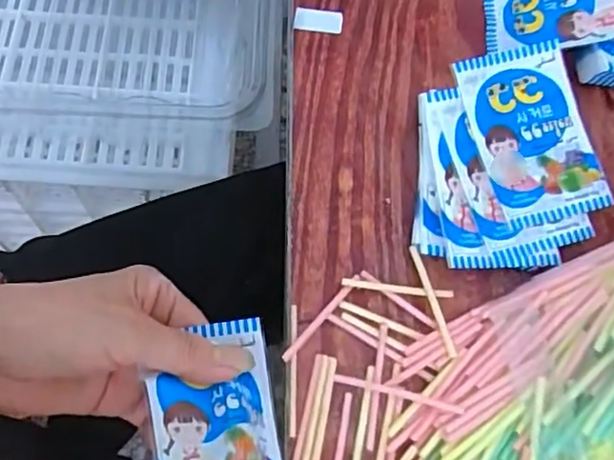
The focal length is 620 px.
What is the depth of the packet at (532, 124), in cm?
36.8
